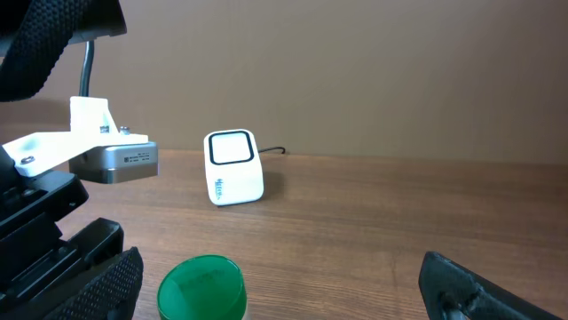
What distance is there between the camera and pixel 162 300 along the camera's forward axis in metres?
0.213

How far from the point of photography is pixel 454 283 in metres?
0.076

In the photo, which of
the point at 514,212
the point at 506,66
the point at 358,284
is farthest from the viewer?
the point at 506,66

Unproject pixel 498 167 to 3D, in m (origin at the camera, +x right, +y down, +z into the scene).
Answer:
(0.433, 0.017, 0.568)

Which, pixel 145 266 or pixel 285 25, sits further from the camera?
pixel 285 25

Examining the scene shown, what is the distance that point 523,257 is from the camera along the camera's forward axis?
0.355 meters

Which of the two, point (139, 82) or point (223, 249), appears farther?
point (139, 82)

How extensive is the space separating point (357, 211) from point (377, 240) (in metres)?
0.069

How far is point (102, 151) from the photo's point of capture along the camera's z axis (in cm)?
17.2

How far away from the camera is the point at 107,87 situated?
2.176 ft

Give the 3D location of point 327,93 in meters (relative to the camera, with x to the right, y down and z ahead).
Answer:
(0.095, -0.133, 0.585)

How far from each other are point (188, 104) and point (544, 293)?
0.655 meters

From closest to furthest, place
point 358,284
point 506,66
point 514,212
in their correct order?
point 358,284 < point 514,212 < point 506,66

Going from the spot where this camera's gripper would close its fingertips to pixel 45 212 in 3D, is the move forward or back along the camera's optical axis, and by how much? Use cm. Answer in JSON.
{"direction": "forward", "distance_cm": 3.4}

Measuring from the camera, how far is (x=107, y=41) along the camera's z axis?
2.016 ft

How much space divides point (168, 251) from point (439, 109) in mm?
542

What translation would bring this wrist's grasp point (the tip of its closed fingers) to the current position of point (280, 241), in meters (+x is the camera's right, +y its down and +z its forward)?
(-0.001, 0.078, 0.301)

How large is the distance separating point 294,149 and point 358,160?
142 mm

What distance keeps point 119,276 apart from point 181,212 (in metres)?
0.401

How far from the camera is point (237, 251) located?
0.379 m

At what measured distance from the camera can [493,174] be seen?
543 mm

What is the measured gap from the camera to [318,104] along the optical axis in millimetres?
598

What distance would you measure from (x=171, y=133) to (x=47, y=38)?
2.004 ft

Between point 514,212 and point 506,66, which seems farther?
point 506,66

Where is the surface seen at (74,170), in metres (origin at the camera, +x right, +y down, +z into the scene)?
(-0.130, 0.007, 0.180)

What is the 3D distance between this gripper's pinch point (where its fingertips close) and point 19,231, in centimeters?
11.1

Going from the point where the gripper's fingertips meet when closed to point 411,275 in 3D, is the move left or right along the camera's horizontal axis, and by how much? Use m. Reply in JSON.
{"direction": "right", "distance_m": 0.153}
